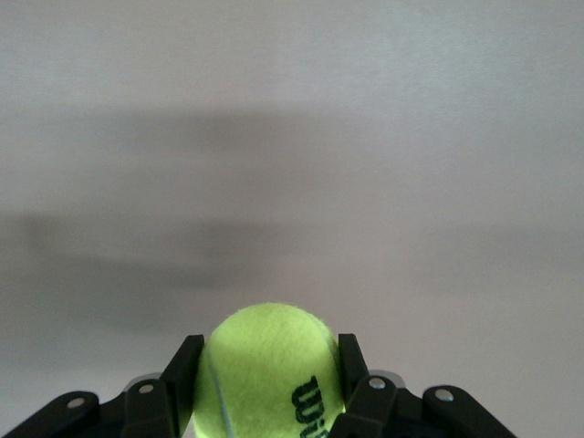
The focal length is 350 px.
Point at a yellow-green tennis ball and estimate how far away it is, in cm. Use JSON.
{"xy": [268, 382], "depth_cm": 12.0}
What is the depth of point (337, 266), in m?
0.329
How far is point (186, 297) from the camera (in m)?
0.348
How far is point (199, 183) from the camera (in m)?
0.309
